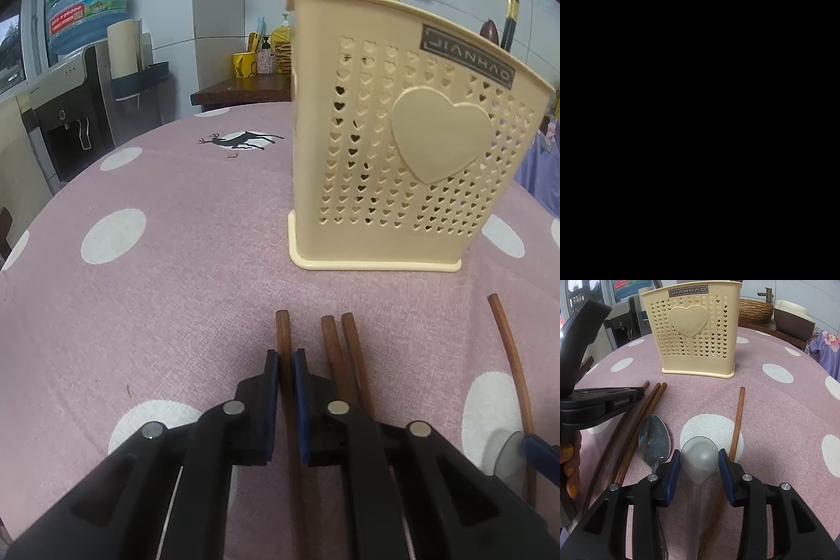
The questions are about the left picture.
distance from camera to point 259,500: 0.087 m
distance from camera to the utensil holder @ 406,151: 0.101 m
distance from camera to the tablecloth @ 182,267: 0.172 m
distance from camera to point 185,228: 0.198 m
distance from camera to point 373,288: 0.160 m
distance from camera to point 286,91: 0.556 m
